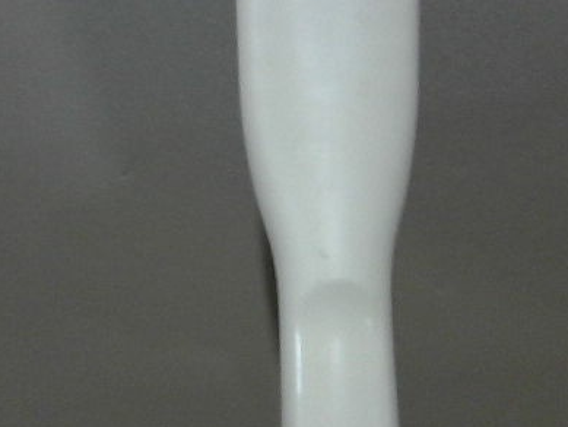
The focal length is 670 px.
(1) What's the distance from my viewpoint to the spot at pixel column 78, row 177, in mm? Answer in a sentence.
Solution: The estimated depth of the spot at pixel column 78, row 177 from the camera is 223mm.
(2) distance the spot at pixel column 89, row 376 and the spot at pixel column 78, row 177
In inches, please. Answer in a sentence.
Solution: A string stretched from the spot at pixel column 89, row 376 to the spot at pixel column 78, row 177 would measure 2.7in.
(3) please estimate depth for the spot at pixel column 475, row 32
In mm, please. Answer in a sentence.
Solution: Seen from the camera, the spot at pixel column 475, row 32 lies at a depth of 210mm.
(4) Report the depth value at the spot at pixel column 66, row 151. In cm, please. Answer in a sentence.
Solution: The spot at pixel column 66, row 151 is at a depth of 22.2cm.
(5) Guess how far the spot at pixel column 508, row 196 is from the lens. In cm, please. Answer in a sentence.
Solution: The z-distance from the camera to the spot at pixel column 508, row 196 is 21.7cm.
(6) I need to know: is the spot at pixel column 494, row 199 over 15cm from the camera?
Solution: yes
